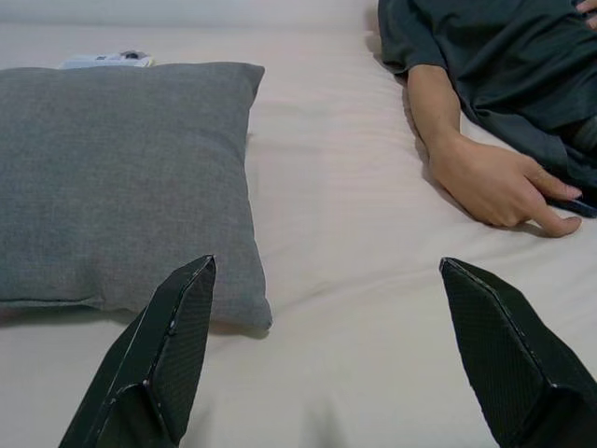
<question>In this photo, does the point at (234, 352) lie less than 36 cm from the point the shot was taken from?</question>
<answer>yes</answer>
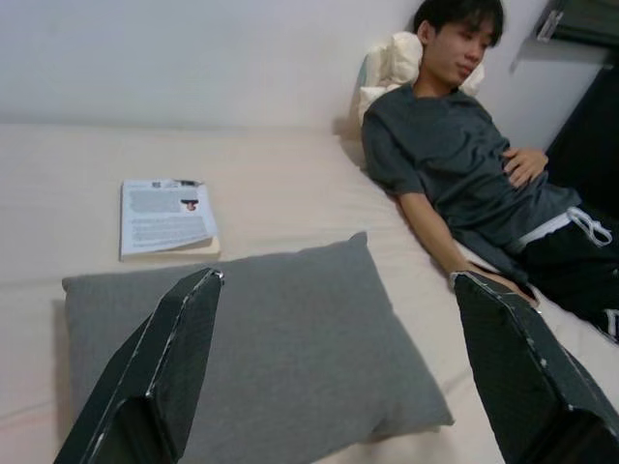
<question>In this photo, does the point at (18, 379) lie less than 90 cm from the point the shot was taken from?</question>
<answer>yes</answer>
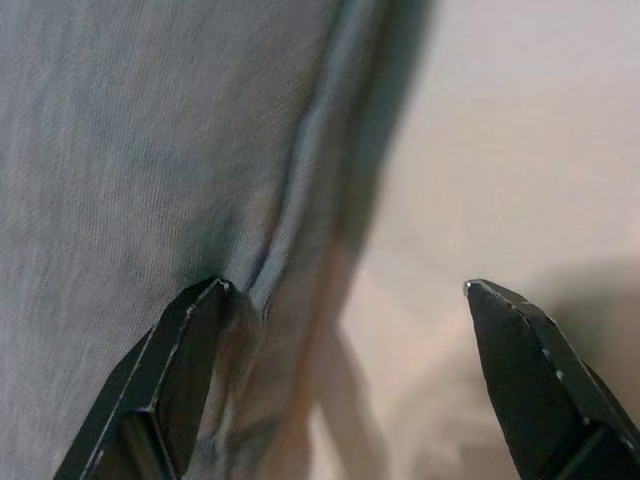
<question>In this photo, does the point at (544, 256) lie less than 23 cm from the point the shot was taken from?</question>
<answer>yes</answer>
